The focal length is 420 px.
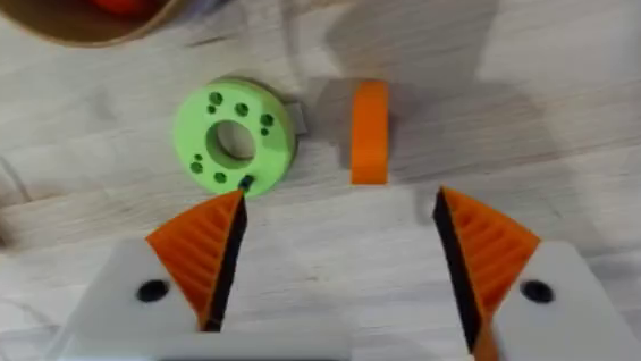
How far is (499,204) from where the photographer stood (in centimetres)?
31.3

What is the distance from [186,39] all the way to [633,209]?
1.143ft

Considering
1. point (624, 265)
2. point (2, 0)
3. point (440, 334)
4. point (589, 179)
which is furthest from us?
point (440, 334)

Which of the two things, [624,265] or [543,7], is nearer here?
[543,7]

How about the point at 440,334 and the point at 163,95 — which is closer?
the point at 163,95

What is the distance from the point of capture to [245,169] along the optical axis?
0.311 metres

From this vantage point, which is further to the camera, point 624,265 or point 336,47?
point 624,265

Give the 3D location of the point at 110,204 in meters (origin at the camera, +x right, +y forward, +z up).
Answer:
(-0.182, 0.368, -0.021)

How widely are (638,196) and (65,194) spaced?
461 mm

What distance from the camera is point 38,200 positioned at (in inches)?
14.85

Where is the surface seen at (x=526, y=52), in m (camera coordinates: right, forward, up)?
(0.135, 0.267, 0.084)

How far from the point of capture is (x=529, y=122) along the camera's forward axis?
285mm

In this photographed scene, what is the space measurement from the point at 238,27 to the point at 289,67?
44mm

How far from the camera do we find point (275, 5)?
0.280 m

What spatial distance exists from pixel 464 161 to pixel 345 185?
91mm

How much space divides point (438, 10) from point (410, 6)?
0.018m

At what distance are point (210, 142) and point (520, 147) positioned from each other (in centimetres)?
22.6

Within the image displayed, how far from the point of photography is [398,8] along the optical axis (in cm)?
26.9

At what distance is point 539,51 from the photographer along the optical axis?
0.872 ft

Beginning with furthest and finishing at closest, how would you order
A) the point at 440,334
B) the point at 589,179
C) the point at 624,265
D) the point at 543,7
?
1. the point at 440,334
2. the point at 624,265
3. the point at 589,179
4. the point at 543,7

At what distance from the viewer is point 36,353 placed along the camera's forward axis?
0.466m

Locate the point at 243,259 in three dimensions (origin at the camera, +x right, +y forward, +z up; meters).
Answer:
(-0.068, 0.371, -0.070)

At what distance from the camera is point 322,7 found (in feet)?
0.906
